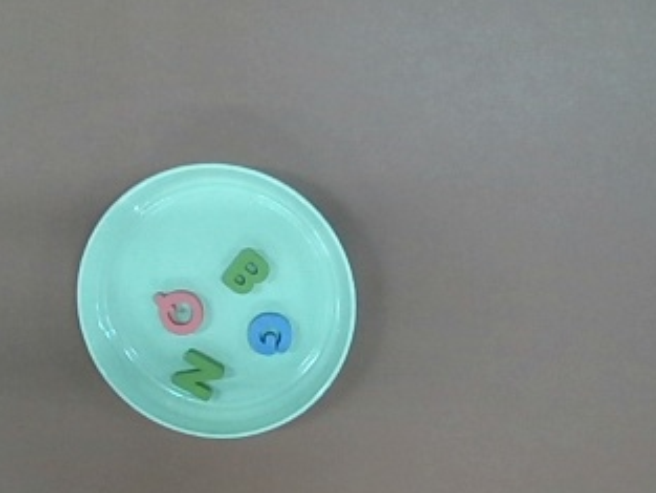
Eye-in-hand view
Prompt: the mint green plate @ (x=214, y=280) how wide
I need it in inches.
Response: ~7.7 in

